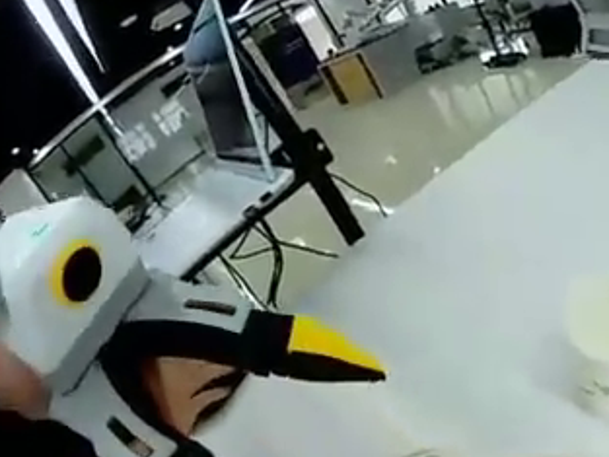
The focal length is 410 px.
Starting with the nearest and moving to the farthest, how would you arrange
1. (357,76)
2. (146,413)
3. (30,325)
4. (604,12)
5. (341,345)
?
(30,325) < (146,413) < (341,345) < (604,12) < (357,76)

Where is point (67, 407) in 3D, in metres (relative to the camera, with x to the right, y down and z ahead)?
(-0.108, 0.073, 0.147)

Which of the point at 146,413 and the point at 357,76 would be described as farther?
the point at 357,76

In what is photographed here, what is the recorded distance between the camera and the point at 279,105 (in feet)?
1.98

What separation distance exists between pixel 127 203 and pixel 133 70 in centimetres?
186.5

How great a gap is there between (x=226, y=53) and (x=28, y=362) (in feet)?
1.26

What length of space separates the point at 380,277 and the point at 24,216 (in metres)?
0.42

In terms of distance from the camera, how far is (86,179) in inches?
199.08

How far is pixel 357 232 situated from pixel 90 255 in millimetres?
557

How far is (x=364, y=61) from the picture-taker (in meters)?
4.13

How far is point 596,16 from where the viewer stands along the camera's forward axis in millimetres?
1450

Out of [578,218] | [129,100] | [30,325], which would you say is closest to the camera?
[30,325]

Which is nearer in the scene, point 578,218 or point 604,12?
point 578,218

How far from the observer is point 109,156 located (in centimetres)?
514.8

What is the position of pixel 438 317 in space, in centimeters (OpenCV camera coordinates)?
(13.3, 8.7, 38.4)

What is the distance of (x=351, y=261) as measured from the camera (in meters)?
0.56

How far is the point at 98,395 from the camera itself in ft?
0.51

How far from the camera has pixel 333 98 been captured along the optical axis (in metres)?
5.83

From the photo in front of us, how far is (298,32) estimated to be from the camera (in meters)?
5.51

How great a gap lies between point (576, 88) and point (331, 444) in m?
0.82

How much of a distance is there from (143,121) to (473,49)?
4403 millimetres

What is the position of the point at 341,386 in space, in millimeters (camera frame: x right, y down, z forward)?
(35, 154, 378)

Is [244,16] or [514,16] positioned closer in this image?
[514,16]
